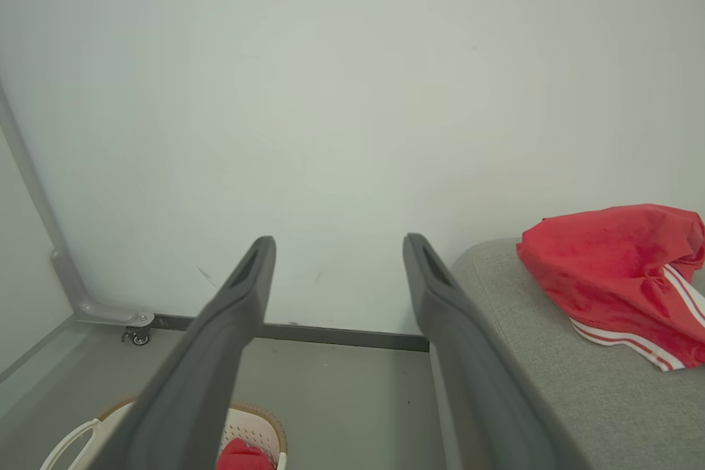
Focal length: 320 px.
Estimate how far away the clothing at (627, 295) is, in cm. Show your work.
Real size ≈ 13.4 cm
Edge pixels: (627, 206), (627, 345)
Size in the image = 345 - 206 = 139 px
Distance from the camera = focal length × real size / size in the image = 320 × 13.4 / 139 = 30.8 cm
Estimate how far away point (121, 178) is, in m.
0.656
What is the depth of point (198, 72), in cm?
53.2
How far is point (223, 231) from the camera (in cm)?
67.8
